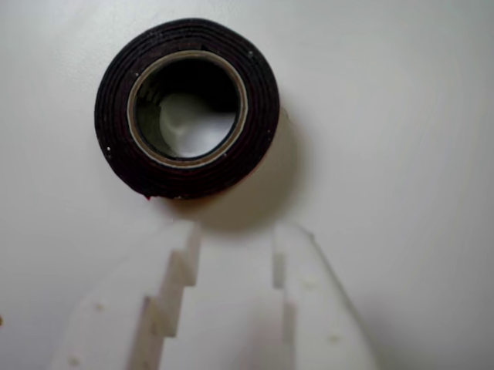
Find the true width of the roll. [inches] Something like 5.5in.
